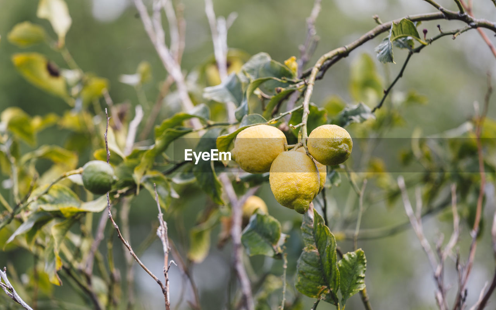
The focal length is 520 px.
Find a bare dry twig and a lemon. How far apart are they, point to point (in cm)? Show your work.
Bare dry twig: pixel (120, 235), depth ≈ 65.2 cm
Lemon: pixel (294, 180), depth ≈ 58.5 cm
Gap in the image plane ≈ 22.4 cm
Depth gap = 65.2 - 58.5 = 6.7 cm
Distance = √(gap in the image plane² + depth gap²) = √(22.4² + 6.7²) = 23.4 cm
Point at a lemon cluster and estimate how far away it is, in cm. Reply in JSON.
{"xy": [293, 163], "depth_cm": 58.9}
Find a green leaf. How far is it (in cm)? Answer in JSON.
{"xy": [317, 260], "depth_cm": 68.6}
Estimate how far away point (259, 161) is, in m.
0.62
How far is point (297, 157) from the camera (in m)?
0.59
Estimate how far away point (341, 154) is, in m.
0.59
